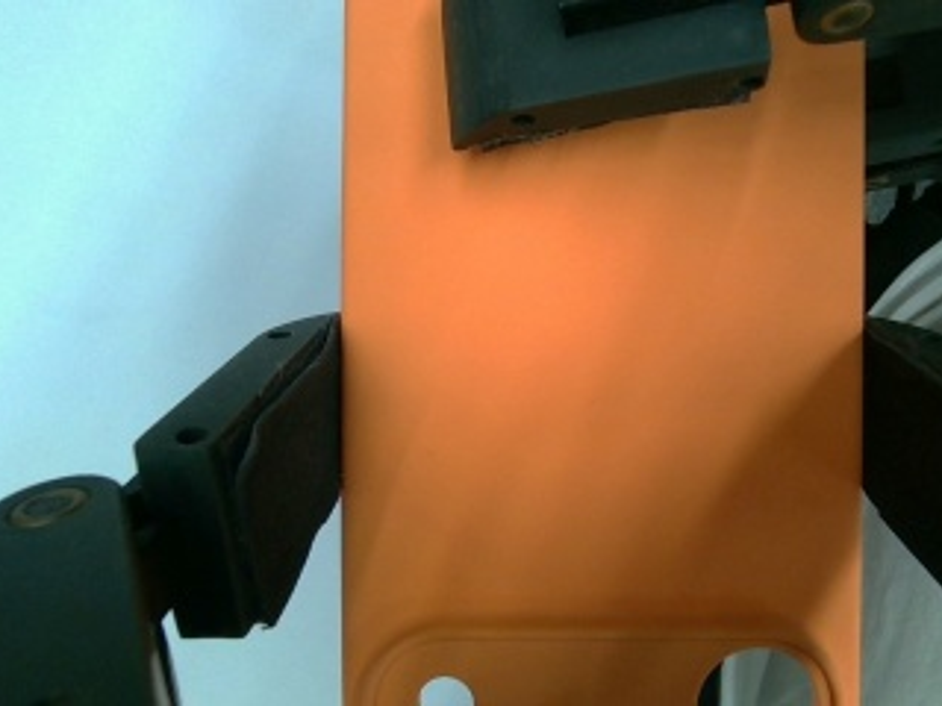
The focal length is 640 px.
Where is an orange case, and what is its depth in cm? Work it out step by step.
Pixel: (604, 310)
Edge pixels: (348, 352), (858, 352)
Apparent size = 858 - 348 = 510 px
Real size ~ 6.8 cm
Depth = focal length * real size / apparent size = 640 * 6.8 / 510 = 8.5 cm
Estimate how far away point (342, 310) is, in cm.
8.5
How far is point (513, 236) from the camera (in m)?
0.08
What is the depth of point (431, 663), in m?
0.08
